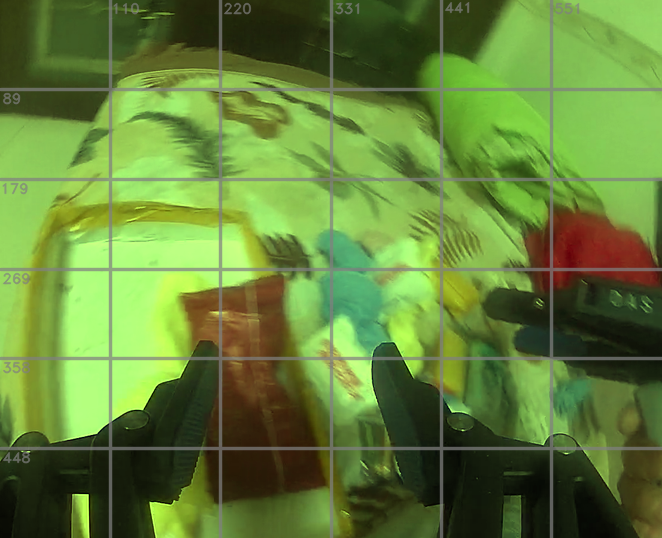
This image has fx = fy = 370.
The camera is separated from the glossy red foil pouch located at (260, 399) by 23.4 cm.
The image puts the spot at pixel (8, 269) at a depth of 59.3 cm.
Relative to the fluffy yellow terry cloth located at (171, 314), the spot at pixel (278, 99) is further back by 32.9 cm.
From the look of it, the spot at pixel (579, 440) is 38.9 cm from the camera.
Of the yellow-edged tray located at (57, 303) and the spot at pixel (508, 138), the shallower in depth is the yellow-edged tray located at (57, 303).
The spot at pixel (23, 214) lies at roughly 68.7 cm from the camera.
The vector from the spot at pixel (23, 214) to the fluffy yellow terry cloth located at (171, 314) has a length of 81.0 cm.
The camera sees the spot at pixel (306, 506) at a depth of 22.3 cm.
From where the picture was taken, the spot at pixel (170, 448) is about 7.1 cm away.
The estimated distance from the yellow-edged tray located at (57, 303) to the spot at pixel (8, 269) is 61.9 cm.
